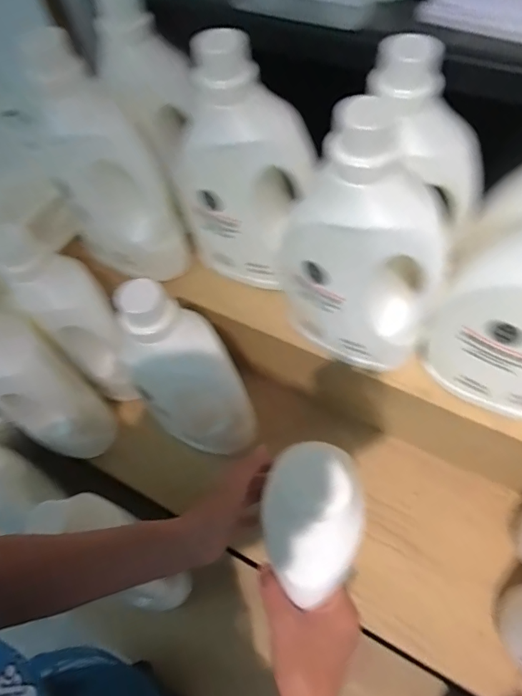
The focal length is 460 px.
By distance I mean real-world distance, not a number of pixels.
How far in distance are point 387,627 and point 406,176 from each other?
0.549m

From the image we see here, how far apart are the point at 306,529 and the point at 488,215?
0.383 metres

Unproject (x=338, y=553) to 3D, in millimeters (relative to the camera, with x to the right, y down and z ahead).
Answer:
(68, 180, 405)

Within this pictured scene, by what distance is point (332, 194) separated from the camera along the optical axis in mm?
421

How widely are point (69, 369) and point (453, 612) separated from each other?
0.615 meters

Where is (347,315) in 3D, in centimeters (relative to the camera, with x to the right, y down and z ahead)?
(10.2, -3.8, 54.3)

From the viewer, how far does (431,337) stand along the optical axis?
0.533 meters

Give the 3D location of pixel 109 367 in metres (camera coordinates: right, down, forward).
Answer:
(-0.222, 0.029, 0.685)

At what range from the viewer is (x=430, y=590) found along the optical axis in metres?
0.608

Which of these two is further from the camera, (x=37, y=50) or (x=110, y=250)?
(x=110, y=250)

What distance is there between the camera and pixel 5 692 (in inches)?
11.05

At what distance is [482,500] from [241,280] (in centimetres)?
46.3

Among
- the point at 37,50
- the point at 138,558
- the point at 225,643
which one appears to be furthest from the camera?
the point at 225,643

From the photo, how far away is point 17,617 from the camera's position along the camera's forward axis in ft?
1.387

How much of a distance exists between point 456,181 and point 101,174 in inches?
16.19

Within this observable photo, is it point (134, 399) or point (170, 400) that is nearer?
point (170, 400)

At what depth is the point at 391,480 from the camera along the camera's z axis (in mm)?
667

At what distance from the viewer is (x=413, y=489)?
660 mm

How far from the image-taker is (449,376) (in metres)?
0.553

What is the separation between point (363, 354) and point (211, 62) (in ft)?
1.185

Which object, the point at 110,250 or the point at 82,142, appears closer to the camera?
the point at 82,142

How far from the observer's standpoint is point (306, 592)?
1.343ft

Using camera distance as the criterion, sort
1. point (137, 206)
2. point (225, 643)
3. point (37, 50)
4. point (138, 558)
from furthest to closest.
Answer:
point (225, 643)
point (137, 206)
point (37, 50)
point (138, 558)
